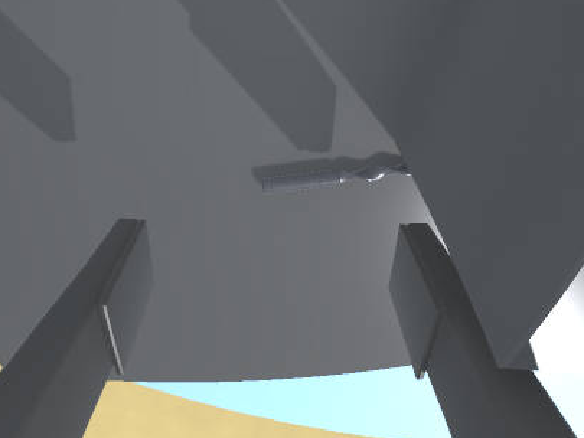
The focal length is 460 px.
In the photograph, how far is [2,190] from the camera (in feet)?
0.529

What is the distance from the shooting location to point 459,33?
114 millimetres

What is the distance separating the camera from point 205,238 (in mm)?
172

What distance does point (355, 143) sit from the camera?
151mm

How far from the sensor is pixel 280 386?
0.221 m

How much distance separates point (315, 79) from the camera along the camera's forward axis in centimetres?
13.9

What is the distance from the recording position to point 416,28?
13.0cm
